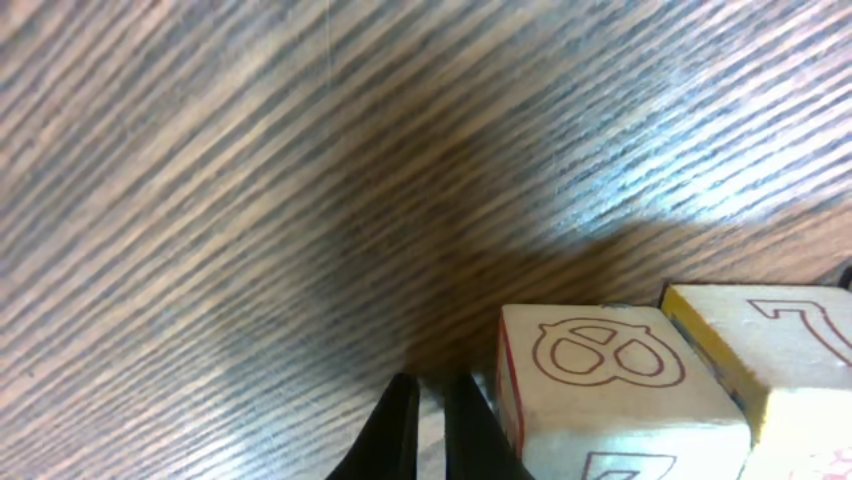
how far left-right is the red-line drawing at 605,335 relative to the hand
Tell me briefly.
For the red-line drawing at 605,335: 3.2 cm right.
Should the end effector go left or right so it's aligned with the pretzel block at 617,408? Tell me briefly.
Right for the pretzel block at 617,408.
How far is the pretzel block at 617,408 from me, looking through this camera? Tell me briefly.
Somewhere near 6.1 cm.
